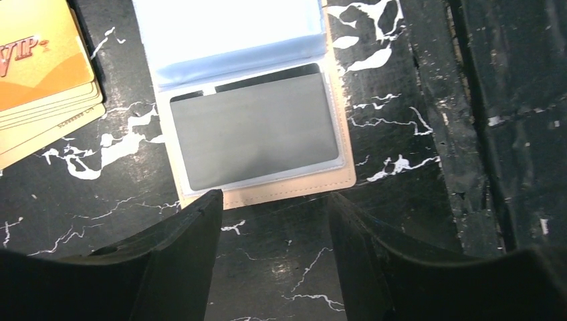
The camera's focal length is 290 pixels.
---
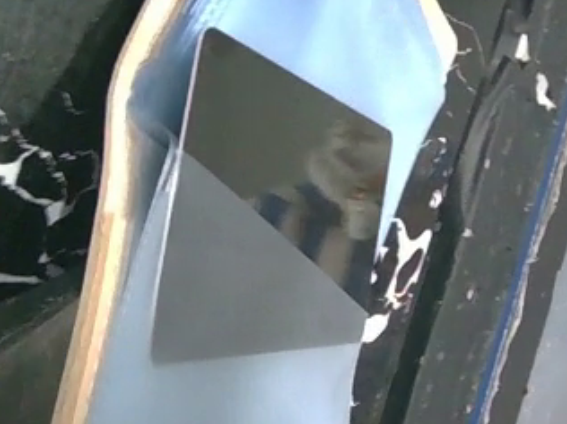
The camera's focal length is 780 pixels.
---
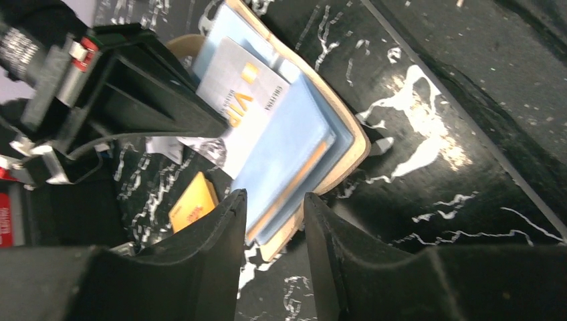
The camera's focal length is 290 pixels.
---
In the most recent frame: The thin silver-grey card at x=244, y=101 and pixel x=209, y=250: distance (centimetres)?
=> 13.1
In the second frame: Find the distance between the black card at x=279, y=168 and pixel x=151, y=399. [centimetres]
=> 4.7
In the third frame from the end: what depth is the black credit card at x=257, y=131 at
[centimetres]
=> 16.6
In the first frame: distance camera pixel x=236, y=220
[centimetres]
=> 17.9
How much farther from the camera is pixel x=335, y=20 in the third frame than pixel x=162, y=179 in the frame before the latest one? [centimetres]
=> 2.2
